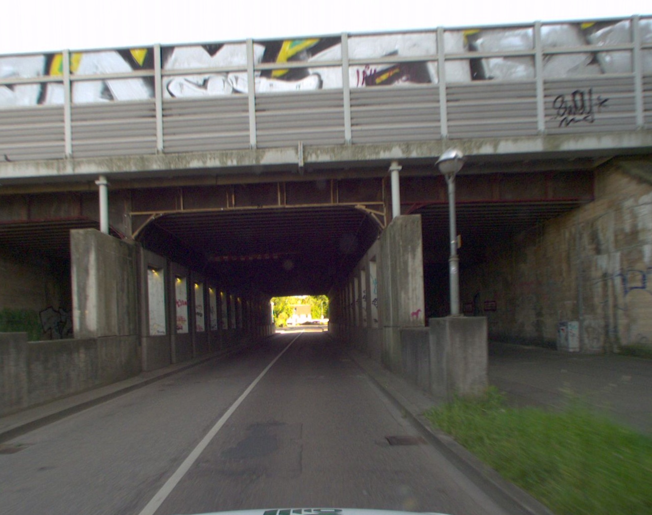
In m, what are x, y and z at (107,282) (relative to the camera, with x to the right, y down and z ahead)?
(-5.60, 0.62, 12.12)

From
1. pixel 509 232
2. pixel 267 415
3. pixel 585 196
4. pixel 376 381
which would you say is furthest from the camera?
pixel 509 232

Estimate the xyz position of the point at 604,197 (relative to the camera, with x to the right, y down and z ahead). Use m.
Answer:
(7.83, -1.59, 14.74)

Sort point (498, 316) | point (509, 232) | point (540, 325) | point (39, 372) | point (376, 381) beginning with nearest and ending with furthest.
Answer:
point (39, 372) → point (376, 381) → point (540, 325) → point (509, 232) → point (498, 316)

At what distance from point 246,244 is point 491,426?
16552mm

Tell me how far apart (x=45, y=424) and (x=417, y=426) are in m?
6.09

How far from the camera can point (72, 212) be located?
1464 cm

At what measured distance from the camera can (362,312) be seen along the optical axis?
2010 centimetres

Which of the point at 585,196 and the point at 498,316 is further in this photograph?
the point at 498,316

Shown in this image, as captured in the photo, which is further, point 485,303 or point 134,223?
point 485,303

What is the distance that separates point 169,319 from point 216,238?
3.73 meters

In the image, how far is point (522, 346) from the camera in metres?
18.1

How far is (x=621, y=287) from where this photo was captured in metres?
13.8

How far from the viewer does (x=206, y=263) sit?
77.0 ft

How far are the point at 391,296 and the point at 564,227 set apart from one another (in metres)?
7.68

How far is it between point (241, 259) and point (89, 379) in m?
13.3

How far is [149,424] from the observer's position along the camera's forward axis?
7300mm

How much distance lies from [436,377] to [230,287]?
24.2 meters

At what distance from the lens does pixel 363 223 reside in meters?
17.0

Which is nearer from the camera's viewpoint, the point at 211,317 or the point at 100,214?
the point at 100,214

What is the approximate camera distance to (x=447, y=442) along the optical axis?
18.0 feet

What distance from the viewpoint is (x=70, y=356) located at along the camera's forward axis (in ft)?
32.2

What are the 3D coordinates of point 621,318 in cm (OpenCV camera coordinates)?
(802, 171, 1375)
